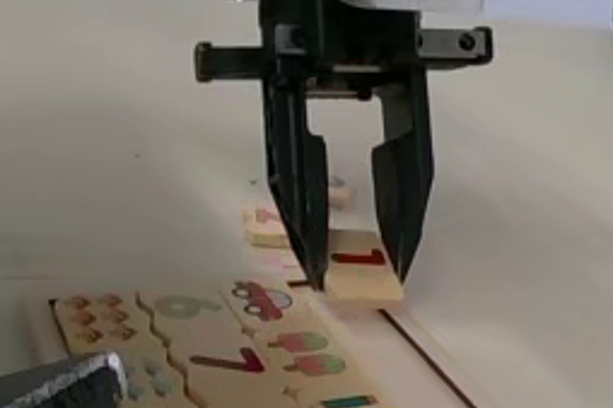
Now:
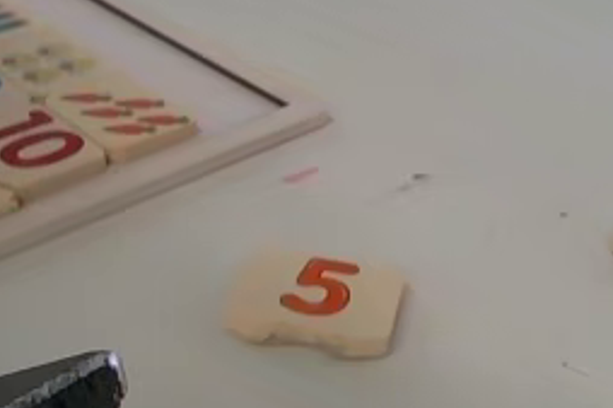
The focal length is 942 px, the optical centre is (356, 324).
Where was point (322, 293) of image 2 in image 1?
out of view
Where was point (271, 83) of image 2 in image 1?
out of view
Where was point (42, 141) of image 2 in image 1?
out of view
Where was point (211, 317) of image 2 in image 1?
out of view
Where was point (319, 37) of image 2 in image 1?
out of view
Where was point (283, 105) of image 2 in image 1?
out of view
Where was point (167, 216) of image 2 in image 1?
out of view
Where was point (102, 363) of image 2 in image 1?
on the gripper
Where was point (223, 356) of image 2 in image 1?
out of view
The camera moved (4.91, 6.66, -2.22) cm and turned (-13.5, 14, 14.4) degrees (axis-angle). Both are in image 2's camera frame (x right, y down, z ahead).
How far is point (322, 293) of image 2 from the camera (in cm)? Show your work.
Same point in image 1: out of view, so can't triangulate
Estimated depth: about 20.8 cm
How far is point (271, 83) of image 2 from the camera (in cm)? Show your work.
Same point in image 1: out of view, so can't triangulate
Estimated depth: about 28.5 cm
